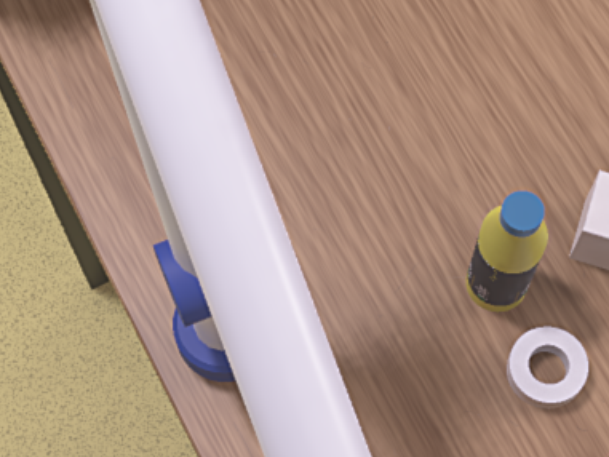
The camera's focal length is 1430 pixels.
Is distance camera to the bottle at (x=507, y=253) smaller than 20 inches? -> No.
Between the bottle at (x=507, y=253) and the surface at (x=376, y=152), how far is it? [inches] Number only. -> 7.8
How far away from the viewer does the surface at (x=461, y=114) sit? [inches] Number only. -> 47.0
Looking at this photo, what's the depth of the surface at (x=294, y=39)? [inches] Number only. -> 48.0
I'd like to know how much farther the surface at (x=138, y=411) is than the surface at (x=143, y=267) from where the camera is. [inches] Number only. -> 28.9
Where along the depth axis is the surface at (x=376, y=152), counting from the camera? [inches] Number only. -> 46.5
